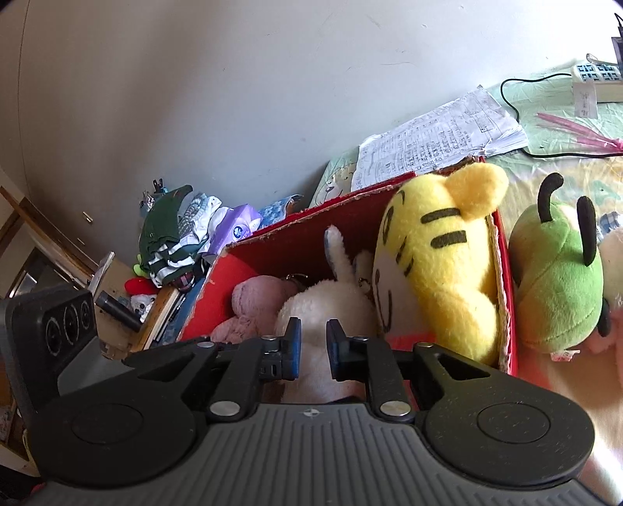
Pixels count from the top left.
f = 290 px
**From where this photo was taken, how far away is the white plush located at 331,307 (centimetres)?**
18.9

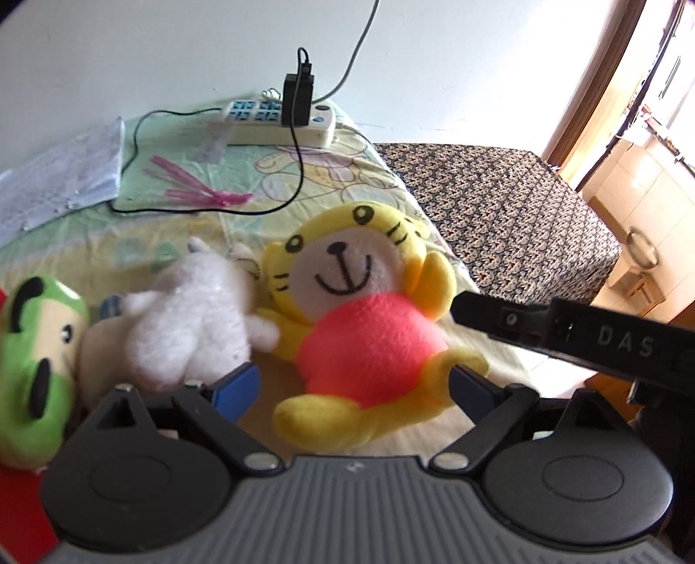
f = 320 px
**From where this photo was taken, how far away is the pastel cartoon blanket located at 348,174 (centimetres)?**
38.3

